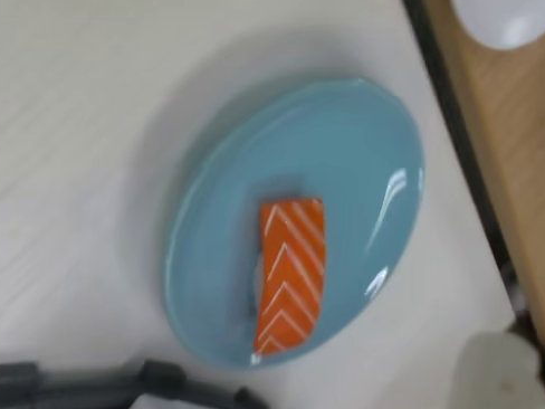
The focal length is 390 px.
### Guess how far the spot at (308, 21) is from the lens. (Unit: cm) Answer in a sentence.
It's roughly 13.8 centimeters from the lens.

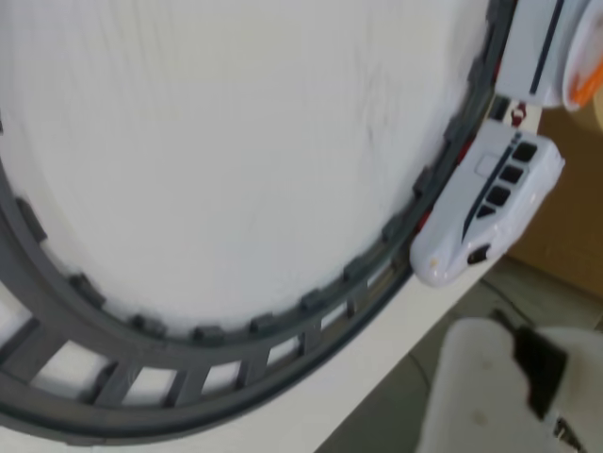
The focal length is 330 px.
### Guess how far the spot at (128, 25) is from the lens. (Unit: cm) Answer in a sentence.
It's roughly 6.4 centimeters from the lens.

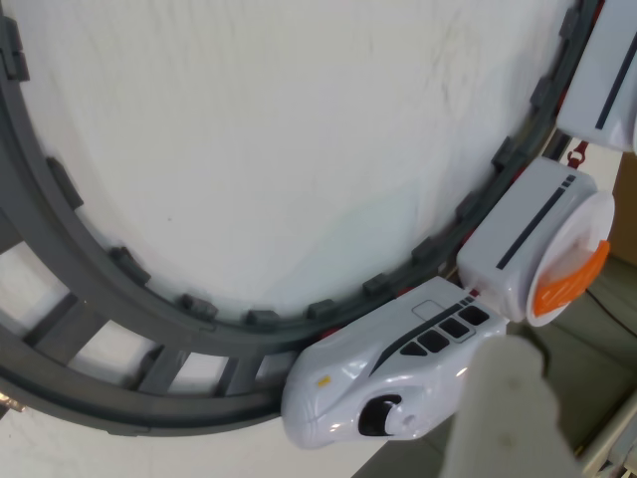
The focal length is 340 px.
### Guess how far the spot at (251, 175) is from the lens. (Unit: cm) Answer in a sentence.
It's roughly 10.5 centimeters from the lens.

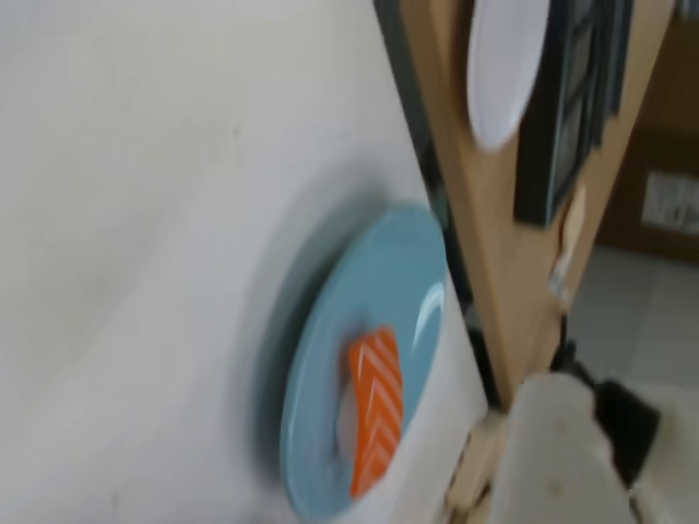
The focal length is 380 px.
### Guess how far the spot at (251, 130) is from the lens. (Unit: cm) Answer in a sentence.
It's roughly 12.5 centimeters from the lens.

